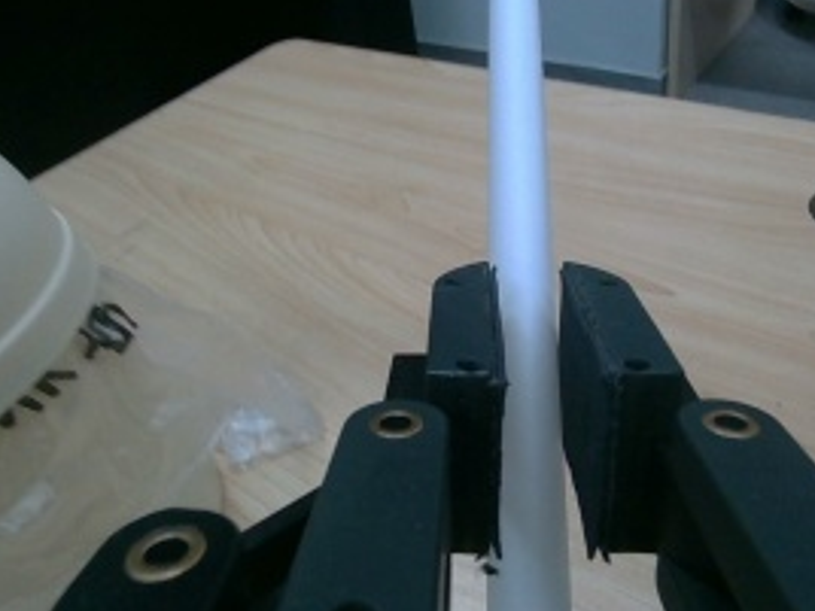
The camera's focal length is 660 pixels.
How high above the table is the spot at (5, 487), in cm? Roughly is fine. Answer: 10 cm.
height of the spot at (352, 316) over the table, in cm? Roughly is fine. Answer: 0 cm.
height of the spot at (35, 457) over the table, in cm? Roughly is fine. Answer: 10 cm.
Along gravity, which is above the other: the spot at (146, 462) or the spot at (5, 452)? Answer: The spot at (5, 452).
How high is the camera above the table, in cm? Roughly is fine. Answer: 23 cm.
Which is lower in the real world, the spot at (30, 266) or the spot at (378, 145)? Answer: The spot at (378, 145).
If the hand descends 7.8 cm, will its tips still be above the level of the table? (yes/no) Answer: Yes.
